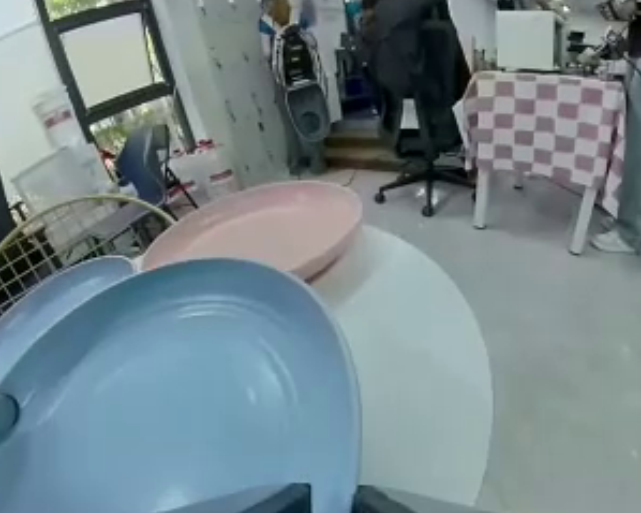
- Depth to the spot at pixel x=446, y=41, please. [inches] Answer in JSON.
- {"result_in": 52.7}
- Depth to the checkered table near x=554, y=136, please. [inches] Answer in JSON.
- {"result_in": 45.6}
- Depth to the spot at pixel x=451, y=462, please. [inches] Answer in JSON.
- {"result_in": 5.4}
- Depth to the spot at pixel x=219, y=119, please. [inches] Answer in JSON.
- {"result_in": 106.0}
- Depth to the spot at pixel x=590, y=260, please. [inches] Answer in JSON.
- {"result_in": 48.5}
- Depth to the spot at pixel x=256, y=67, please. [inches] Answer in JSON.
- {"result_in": 107.0}
